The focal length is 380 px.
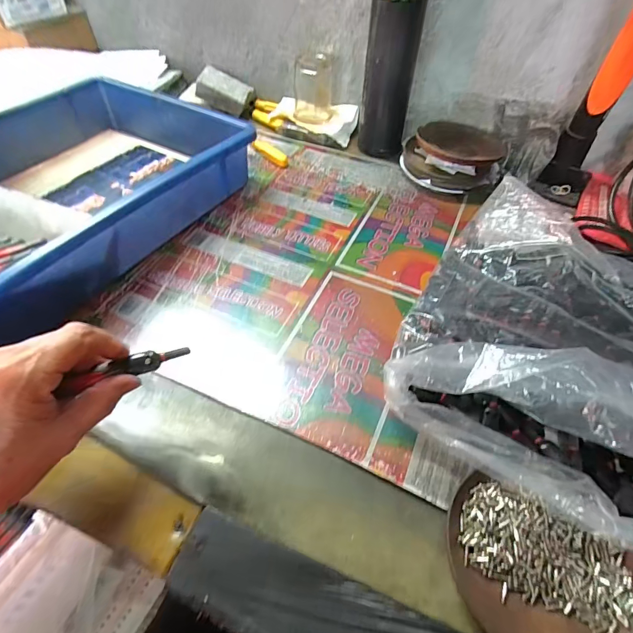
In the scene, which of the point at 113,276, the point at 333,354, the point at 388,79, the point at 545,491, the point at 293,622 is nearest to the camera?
the point at 293,622

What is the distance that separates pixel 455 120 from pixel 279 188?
28.2 cm

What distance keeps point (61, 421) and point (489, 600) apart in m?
0.270

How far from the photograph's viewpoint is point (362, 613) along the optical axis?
223 mm

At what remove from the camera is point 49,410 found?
20.5 cm

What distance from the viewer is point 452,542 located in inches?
9.58

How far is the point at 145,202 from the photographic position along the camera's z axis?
1.230ft

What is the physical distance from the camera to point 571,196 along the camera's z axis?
1.633ft

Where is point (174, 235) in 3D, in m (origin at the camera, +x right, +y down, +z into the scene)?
(-0.164, -0.093, 0.437)

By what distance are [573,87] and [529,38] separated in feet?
0.277

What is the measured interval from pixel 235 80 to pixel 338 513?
65.0 cm

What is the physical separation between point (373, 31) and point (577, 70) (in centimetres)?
25.5

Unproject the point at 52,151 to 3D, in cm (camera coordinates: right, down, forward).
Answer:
(-36.6, -22.8, 52.5)

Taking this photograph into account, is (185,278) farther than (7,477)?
Yes

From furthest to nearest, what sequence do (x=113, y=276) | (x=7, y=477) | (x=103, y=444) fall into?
(x=113, y=276) → (x=103, y=444) → (x=7, y=477)

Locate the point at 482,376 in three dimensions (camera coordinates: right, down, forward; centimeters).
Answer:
(12.2, 4.4, 27.9)

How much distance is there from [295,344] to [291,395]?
0.053 meters

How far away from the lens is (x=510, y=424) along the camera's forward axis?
298 mm

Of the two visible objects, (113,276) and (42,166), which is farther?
(42,166)

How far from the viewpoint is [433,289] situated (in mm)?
365

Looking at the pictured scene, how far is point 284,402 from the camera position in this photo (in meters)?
0.315

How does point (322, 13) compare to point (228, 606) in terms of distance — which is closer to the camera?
point (228, 606)

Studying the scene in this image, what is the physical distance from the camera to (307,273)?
410 millimetres
